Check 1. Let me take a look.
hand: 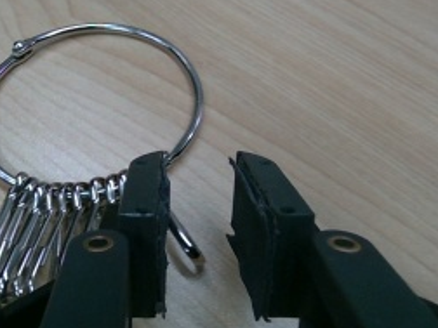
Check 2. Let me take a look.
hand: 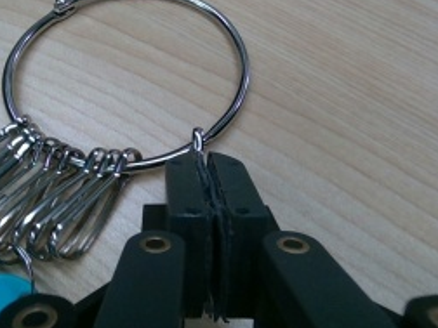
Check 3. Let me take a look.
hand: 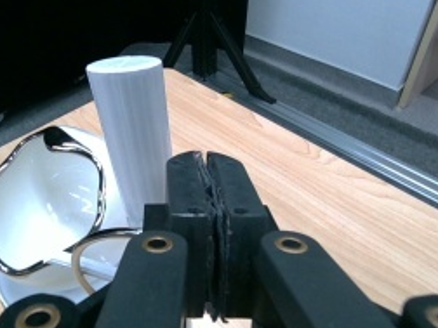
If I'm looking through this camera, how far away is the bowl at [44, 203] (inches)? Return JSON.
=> {"answer_in": 13.4}
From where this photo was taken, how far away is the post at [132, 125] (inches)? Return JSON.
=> {"answer_in": 4.0}
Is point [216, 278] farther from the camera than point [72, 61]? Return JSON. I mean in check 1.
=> {"answer": false}
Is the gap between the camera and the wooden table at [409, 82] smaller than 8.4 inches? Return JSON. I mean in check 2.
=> {"answer": true}
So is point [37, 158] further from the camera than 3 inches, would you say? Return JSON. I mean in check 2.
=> {"answer": true}
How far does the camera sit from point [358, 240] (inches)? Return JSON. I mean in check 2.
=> {"answer_in": 4.7}
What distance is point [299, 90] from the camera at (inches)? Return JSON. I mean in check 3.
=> {"answer_in": 63.7}
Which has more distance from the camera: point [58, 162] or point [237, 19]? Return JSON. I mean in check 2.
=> {"answer": "point [237, 19]"}
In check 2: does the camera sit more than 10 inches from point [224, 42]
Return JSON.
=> {"answer": false}
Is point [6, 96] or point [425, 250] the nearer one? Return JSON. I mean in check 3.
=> {"answer": "point [425, 250]"}
